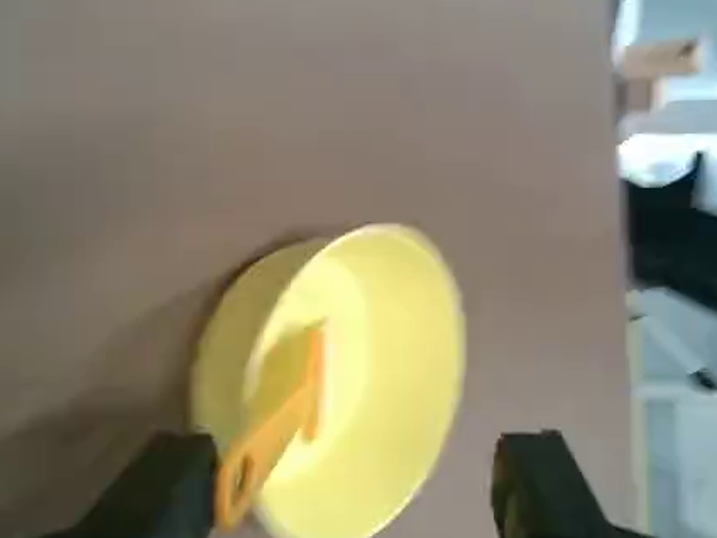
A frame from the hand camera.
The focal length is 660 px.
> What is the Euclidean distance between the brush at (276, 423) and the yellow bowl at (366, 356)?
~98 mm.
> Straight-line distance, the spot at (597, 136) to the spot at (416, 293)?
~288 mm.
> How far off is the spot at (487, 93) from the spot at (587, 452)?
~322 mm.
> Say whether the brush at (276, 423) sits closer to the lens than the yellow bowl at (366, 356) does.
Yep.
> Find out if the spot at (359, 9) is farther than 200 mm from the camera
Yep.
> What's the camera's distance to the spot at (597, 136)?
~489 mm.
